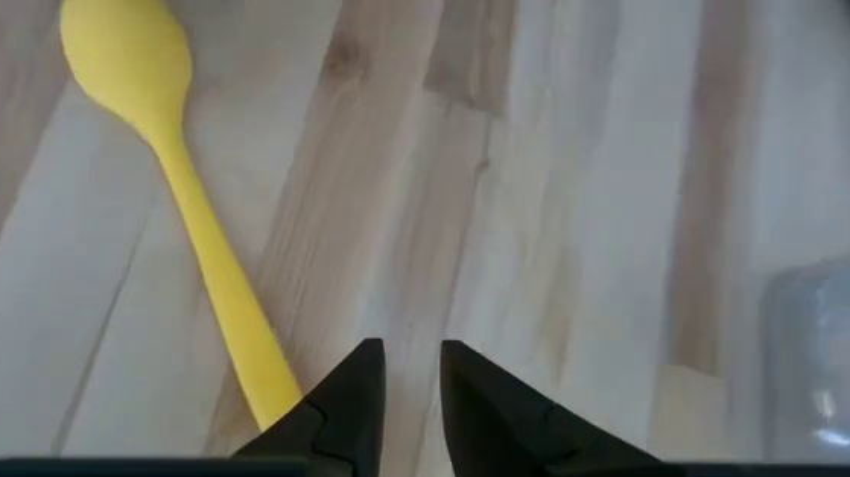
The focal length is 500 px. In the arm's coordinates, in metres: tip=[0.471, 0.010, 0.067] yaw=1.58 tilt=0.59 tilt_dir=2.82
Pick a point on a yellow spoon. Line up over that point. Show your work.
Yellow spoon: pixel (125, 40)
Spot straight below the gripper: (349, 364)
Gap right in the image: about -0.086 m
Gap up in the image: about 0.115 m
Image right, in the arm's axes = (cos(yaw), sin(yaw)) = (cos(1.58), sin(1.58)) = (-0.009, 1.000)
Image up, in the arm's axes = (-sin(yaw), cos(yaw)) = (-1.000, -0.009)
Move = gap right * image right + gap up * image up = -0.086 * (-0.009, 1.000) + 0.115 * (-1.000, -0.009) = (-0.114, -0.087) m
Target = tip + move = (0.471, 0.010) + (-0.114, -0.087) = (0.357, -0.077) m
Length of the move = sqrt((-0.114)^2 + (-0.087)^2) = 0.143 m
Lined up to begin with (within 0.02 m)? 0.143 >= 0.02, so no
